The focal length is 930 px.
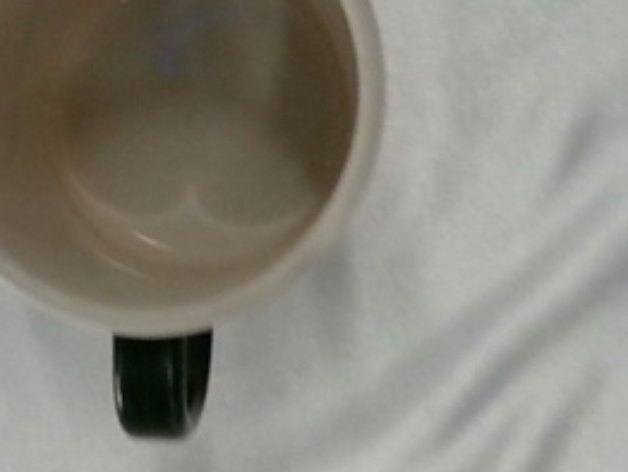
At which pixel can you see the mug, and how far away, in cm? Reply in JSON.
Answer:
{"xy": [140, 80], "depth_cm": 26.0}

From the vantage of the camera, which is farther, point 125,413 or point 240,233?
point 240,233

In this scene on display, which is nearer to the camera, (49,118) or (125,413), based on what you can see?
(125,413)

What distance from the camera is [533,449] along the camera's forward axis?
0.879 ft

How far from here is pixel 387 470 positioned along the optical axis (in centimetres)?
26.8

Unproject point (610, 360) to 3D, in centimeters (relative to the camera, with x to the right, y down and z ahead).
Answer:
(8.6, 3.6, 26.6)

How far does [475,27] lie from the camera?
0.859 feet

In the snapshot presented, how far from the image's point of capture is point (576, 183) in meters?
0.264

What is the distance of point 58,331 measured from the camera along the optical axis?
0.268 metres

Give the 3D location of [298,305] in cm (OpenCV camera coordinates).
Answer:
(-0.4, 2.0, 26.6)

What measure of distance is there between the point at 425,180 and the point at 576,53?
2.10 inches

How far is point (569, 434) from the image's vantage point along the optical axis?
0.268m

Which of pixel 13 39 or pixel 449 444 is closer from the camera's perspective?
pixel 13 39

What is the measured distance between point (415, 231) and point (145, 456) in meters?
0.103

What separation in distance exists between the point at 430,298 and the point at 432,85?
59 millimetres

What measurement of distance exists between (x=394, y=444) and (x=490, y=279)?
0.056 meters

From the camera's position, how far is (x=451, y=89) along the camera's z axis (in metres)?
0.263

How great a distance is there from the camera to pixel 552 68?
0.859 feet
